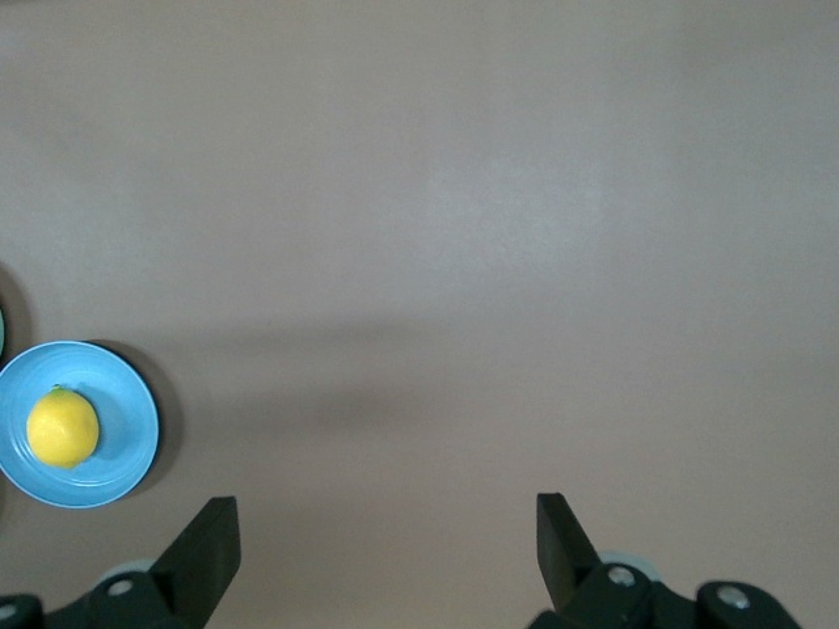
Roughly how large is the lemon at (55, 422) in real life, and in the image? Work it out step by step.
True size: about 7.9 cm
Opposite edges: (36, 403), (88, 455)
Apparent size = sqrt((88 - 36)^2 + (455 - 403)^2) = 74 px
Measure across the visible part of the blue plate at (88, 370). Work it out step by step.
True size: about 19.7 cm
Opposite edges: (79, 342), (79, 507)
Apparent size = 507 - 342 = 165 px
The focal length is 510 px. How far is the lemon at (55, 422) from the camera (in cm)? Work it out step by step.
Depth = focal length * true size / apparent size = 510 * 7.9 / 74 = 54.4 cm
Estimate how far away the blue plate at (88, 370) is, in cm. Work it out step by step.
Depth = focal length * true size / apparent size = 510 * 19.7 / 165 = 60.9 cm
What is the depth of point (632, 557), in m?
0.617
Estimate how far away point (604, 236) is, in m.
0.579
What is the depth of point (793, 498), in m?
0.607
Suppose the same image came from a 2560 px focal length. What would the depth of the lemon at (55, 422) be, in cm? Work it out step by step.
Depth = focal length * true size / apparent size = 2560 * 7.9 / 74 = 273.3 cm
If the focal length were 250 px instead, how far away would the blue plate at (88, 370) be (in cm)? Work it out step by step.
Depth = focal length * true size / apparent size = 250 * 19.7 / 165 = 29.8 cm
